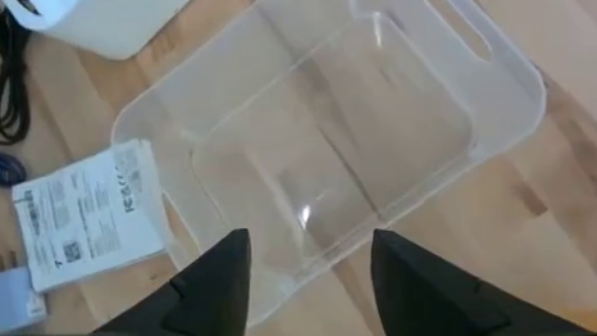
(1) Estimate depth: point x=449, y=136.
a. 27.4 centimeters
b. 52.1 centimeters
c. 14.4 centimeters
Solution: a
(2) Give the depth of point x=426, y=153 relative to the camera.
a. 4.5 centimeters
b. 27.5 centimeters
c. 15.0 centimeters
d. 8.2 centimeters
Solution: b
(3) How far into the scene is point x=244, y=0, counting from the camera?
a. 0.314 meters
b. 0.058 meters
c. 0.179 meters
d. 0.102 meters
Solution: a
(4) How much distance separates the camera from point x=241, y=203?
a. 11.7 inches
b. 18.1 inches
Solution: a
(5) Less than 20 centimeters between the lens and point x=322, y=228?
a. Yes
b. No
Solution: b
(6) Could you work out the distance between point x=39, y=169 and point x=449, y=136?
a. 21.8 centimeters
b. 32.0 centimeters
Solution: b
